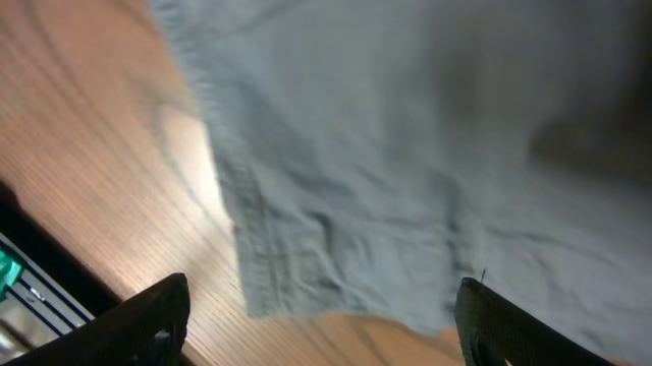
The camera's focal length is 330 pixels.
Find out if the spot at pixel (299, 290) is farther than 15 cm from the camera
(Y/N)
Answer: Y
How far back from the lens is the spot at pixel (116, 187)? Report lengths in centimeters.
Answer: Close to 23.3 cm.
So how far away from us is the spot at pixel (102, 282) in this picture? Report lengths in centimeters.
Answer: 26.9 cm.
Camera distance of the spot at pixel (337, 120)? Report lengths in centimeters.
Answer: Approximately 18.2 cm.
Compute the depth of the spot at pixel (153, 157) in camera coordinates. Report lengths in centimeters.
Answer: Estimated at 21.7 cm.
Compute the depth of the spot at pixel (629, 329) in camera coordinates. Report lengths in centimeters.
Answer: Looks like 18.2 cm.
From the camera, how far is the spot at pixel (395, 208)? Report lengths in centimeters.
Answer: Somewhere near 19.1 cm.
